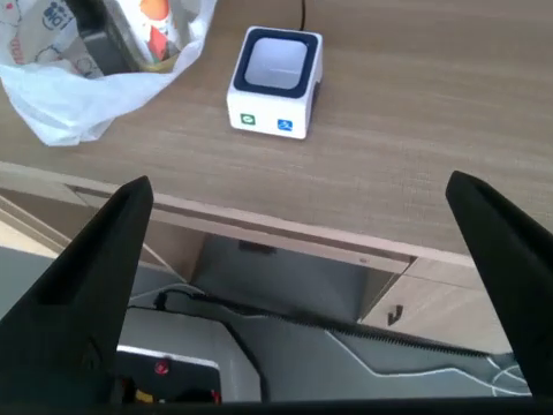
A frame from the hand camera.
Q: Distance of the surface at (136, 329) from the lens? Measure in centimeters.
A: 88.9
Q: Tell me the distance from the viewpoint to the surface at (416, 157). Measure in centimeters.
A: 43.5
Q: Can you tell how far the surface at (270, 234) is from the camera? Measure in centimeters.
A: 50.0
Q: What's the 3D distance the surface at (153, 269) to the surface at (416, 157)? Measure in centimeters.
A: 91.2
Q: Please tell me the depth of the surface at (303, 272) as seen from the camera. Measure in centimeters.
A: 110.5
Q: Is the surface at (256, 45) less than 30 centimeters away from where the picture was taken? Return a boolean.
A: False
